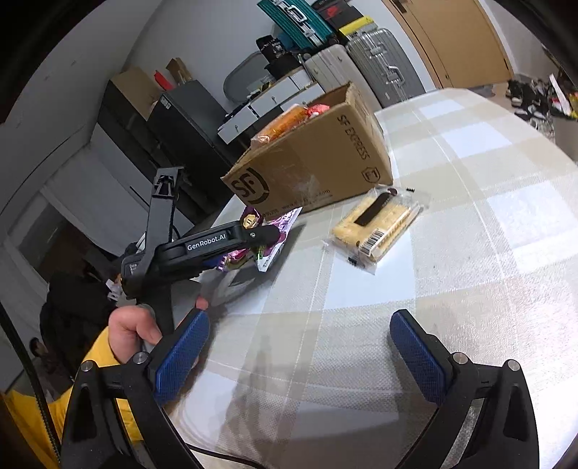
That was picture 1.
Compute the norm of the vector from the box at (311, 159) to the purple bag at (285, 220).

7.8 cm

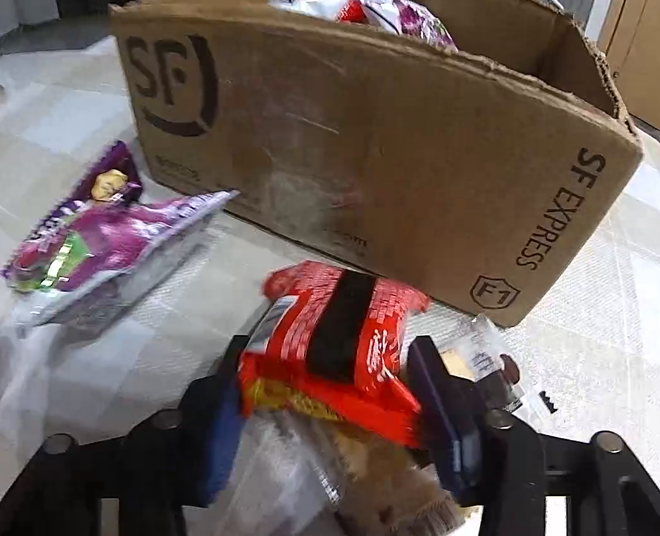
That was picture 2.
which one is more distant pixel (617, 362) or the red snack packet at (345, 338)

pixel (617, 362)

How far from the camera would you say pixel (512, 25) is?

19.1 cm

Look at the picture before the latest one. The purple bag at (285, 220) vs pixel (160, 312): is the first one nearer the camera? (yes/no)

no

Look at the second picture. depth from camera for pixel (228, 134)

14.6 cm

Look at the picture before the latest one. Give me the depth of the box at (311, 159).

24.0 cm

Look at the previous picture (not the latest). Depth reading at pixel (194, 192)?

265.4 cm

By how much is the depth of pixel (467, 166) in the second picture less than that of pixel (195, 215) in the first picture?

291.3 cm

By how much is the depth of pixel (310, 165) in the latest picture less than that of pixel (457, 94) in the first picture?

15.1 cm

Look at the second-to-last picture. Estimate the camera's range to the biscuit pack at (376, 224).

19.2 cm

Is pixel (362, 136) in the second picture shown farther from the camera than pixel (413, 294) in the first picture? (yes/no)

no

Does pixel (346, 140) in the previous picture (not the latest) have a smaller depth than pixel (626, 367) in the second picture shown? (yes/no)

no

